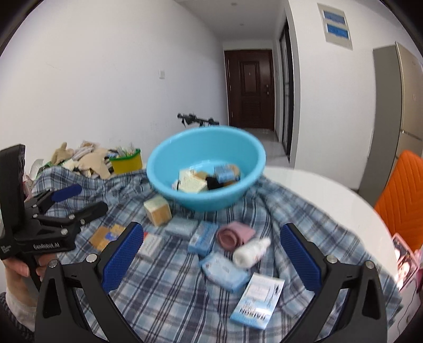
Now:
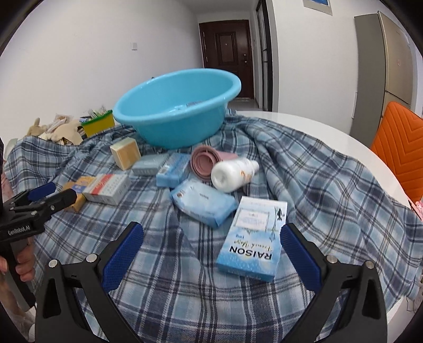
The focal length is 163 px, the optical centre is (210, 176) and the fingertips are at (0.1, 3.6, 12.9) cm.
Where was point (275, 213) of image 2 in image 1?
[274, 288]
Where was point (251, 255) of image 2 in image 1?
[252, 316]
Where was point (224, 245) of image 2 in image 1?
[236, 308]
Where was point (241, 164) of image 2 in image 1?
[256, 250]
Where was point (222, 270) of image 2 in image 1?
[233, 321]
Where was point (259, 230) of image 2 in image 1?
[260, 300]
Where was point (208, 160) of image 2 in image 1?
[232, 239]
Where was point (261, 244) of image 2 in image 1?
[260, 309]
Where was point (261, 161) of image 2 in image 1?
[273, 239]
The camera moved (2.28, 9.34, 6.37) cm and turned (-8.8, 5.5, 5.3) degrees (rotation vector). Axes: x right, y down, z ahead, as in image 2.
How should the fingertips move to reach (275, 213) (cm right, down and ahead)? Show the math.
Same point in image 1: (274, 288)
Lens distortion: too large to triangulate
Depth ≈ 16.3 cm
Right of the camera ≈ 7.0 cm
Down from the camera ≈ 3.9 cm
Offset = (right, down, depth) − fingertips = (7.0, 3.9, 16.3) − (0.1, 3.6, 12.9) = (6.9, 0.3, 3.4) cm
Would the fingertips close on that exact spot? no
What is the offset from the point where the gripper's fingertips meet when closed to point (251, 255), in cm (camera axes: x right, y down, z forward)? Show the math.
Same point in image 1: (252, 316)
Lens distortion: too large to triangulate
Depth ≈ 13.2 cm
Right of the camera ≈ 3.7 cm
Down from the camera ≈ 7.1 cm
Offset = (right, down, depth) − fingertips = (3.7, 7.1, 13.2) − (0.1, 3.6, 12.9) = (3.6, 3.5, 0.3) cm
Would the fingertips close on that exact spot? no
